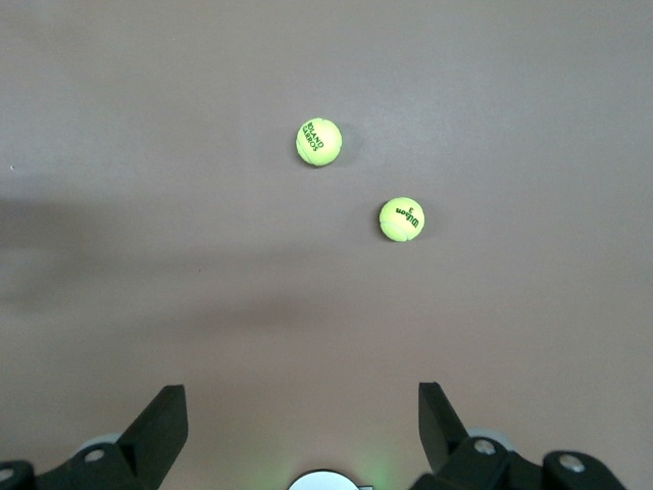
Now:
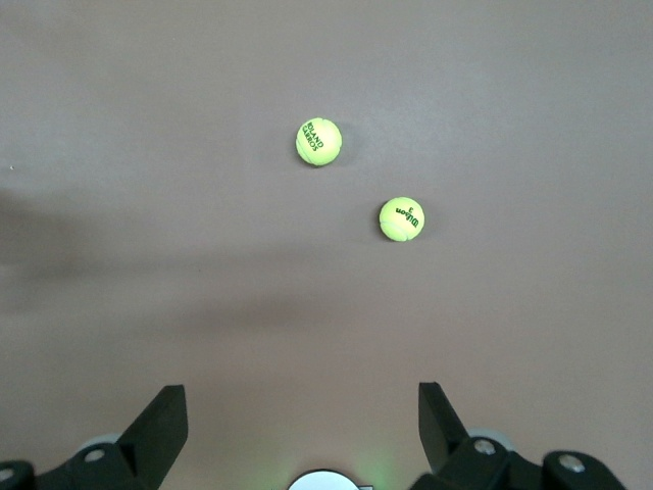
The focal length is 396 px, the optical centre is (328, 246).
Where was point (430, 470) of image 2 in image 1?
on the gripper
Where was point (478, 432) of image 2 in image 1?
[478, 432]
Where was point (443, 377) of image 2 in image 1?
[443, 377]
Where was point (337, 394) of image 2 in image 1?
[337, 394]
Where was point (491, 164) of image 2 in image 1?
[491, 165]
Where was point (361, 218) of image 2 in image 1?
[362, 219]
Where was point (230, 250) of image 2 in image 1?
[230, 250]
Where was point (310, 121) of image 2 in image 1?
[310, 122]
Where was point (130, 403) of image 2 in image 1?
[130, 403]
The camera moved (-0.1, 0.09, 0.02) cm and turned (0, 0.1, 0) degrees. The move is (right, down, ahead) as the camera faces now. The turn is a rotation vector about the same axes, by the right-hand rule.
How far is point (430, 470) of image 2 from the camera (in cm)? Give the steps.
Same point in image 1: it moves with the camera, so can't triangulate
Depth ≈ 71.9 cm
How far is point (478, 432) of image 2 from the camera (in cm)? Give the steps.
Same point in image 1: (478, 432)
Lens distortion: small
Without the rotation = (478, 432) rotated by (0, -0.1, 0) degrees = (477, 432)
Disparity in x = 477 − 478 = -1 px, too small to triangulate
Depth ≈ 70.4 cm
